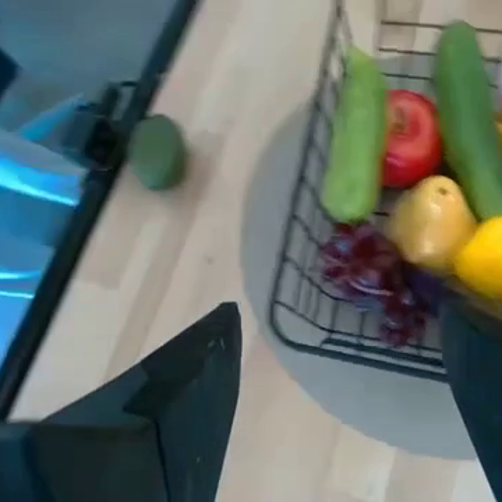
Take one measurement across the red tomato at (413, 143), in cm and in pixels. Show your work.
True size ~ 7.5 cm
Edges: (411, 184), (417, 92)
Size in the image = sqrt((417 - 411)**2 + (184 - 92)**2) = 92 px
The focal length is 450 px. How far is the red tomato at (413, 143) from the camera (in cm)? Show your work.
Distance from the camera = focal length * true size / size in the image = 450 * 7.5 / 92 = 36.7 cm
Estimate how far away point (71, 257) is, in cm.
44.3
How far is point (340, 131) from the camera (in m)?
0.34
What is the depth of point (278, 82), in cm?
47.7
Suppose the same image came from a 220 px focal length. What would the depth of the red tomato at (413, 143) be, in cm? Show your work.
Distance from the camera = focal length * true size / size in the image = 220 * 7.5 / 92 = 17.9 cm
